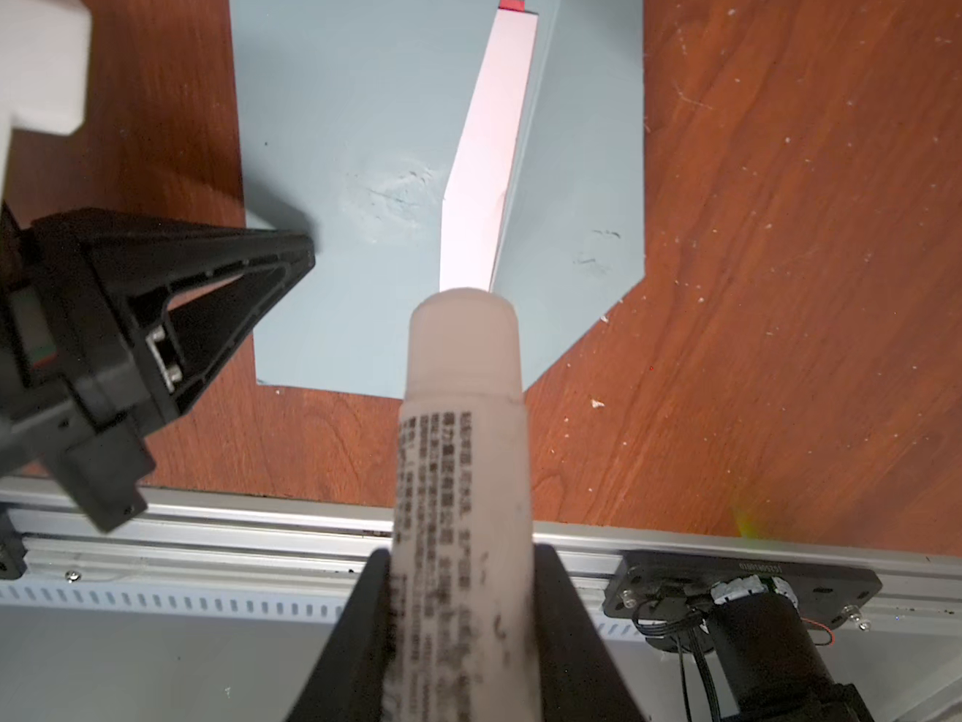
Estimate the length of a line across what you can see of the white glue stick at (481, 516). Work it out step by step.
Actual size ~ 2.3 cm
Endpoints: (394, 516), (531, 516)
Size in pixels = 531 - 394 = 137 px
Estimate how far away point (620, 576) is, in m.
0.37
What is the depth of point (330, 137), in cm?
19.4
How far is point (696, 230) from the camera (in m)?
0.22
